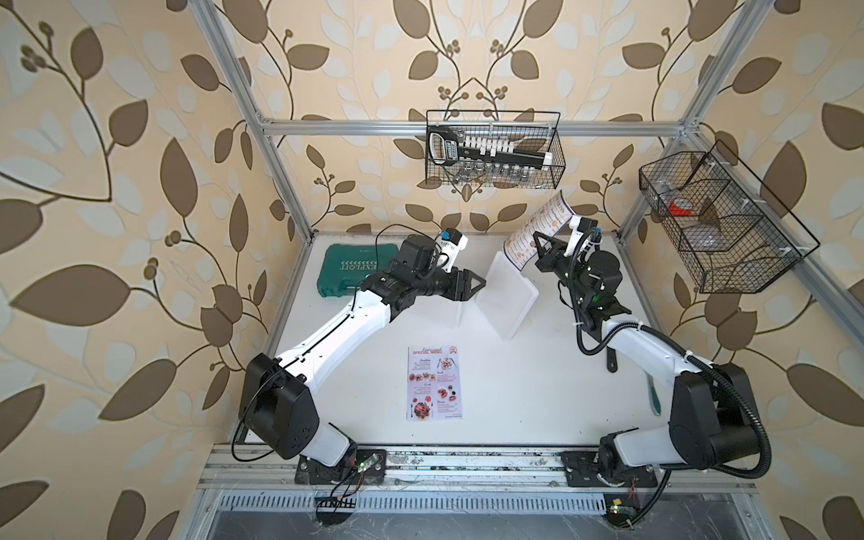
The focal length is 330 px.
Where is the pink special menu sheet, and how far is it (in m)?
(433, 384), 0.881 m
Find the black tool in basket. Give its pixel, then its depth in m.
(444, 148), 0.869 m
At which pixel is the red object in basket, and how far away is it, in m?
(678, 206), 0.820 m
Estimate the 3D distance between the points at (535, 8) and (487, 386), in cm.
90.5
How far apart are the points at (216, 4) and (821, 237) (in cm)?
131.7
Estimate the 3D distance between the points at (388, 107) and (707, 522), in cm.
121.2
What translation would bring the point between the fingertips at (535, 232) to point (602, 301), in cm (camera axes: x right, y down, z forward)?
10.0, 15.2, -12.9
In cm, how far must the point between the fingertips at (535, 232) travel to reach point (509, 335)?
30.8
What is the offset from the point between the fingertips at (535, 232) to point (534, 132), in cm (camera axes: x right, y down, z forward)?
3.2, -29.3, 12.2
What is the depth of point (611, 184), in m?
1.087
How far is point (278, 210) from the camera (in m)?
1.086
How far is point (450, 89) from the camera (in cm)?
86.8
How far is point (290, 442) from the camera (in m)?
0.429
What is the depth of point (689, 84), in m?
0.854
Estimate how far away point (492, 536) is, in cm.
67.7
